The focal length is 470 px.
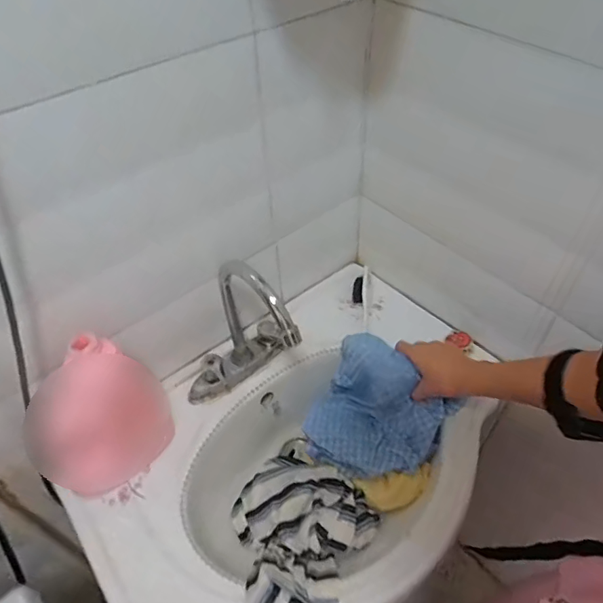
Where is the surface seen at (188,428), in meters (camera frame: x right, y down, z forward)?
(-0.162, 0.183, 0.695)

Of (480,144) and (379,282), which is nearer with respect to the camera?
(480,144)

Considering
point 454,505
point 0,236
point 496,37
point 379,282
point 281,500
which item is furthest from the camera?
point 379,282

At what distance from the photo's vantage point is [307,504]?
24.79 inches

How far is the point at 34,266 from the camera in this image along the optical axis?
512 millimetres

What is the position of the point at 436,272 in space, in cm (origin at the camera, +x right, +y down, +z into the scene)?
(22.5, -4.8, 77.1)

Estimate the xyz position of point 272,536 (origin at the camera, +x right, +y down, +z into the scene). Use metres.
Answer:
(-0.037, 0.313, 0.640)

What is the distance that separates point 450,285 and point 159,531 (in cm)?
54.3

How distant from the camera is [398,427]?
69.7 centimetres

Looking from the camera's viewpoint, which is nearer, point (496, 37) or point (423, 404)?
point (496, 37)

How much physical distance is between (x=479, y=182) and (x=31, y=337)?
577mm

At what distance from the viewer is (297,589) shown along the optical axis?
53.5cm

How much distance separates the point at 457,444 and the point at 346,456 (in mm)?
152

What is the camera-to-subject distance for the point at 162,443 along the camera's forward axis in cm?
67.2

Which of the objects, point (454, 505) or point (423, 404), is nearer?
point (454, 505)

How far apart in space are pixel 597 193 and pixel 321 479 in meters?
0.49

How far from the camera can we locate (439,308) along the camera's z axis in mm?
804

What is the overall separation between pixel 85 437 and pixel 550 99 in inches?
26.83

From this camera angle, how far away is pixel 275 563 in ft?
1.88

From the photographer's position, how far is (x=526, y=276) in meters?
0.63

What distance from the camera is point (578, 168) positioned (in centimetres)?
49.4

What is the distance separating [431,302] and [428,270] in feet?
0.21

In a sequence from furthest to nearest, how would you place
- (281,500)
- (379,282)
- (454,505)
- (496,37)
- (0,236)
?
(379,282)
(281,500)
(454,505)
(496,37)
(0,236)
